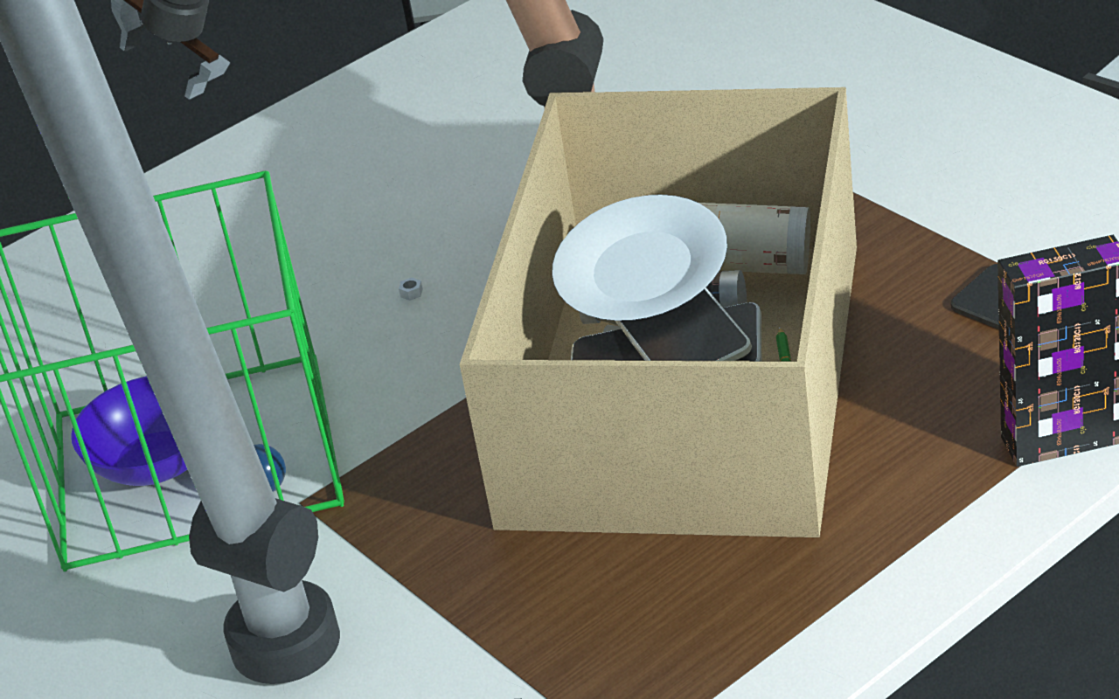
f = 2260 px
[request] Say how far the nut near (x=410, y=288) is from the plate near (x=639, y=257). Round it. Tell me briefly.
[reply] About 0.3 m.
[request] Say how far the surface at (x=724, y=471) is from the surface at (x=1016, y=576). Round it. Tell me briefly.
[reply] About 0.2 m.
[request] Say how far the surface at (x=301, y=267) is from the box near (x=1059, y=349). Round it. Tell me briefly.
[reply] About 0.8 m.
[request] Say how far the surface at (x=686, y=542) is from the surface at (x=764, y=356). Round it. Tell me briefly.
[reply] About 0.2 m.
[request] Say how far the surface at (x=650, y=345) is from the surface at (x=697, y=83). Round it. Tell me briefly.
[reply] About 0.6 m.
